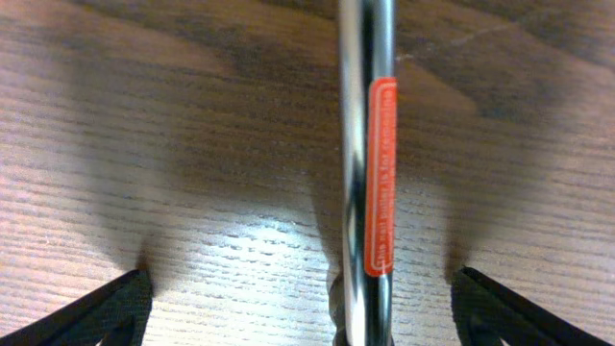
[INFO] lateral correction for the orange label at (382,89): right
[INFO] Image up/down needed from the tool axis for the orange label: up
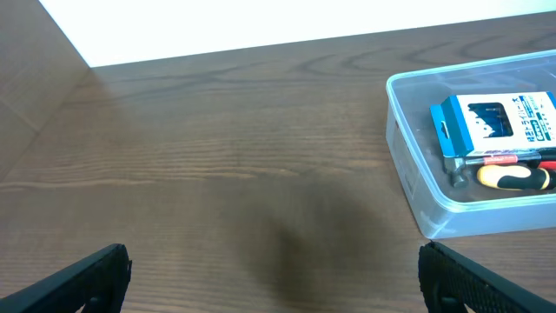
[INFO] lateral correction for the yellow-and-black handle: right
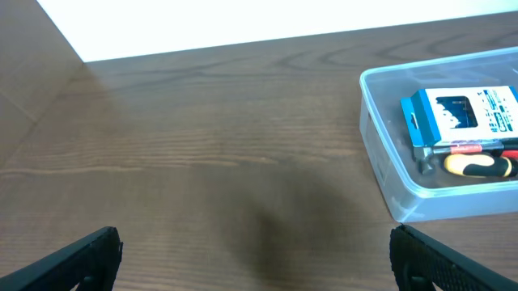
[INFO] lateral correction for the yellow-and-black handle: right
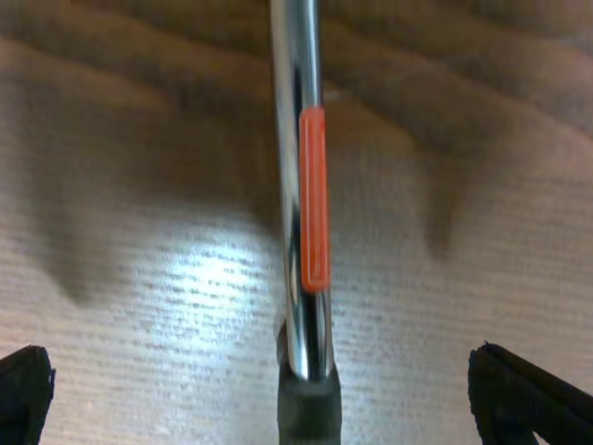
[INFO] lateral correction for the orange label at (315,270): right
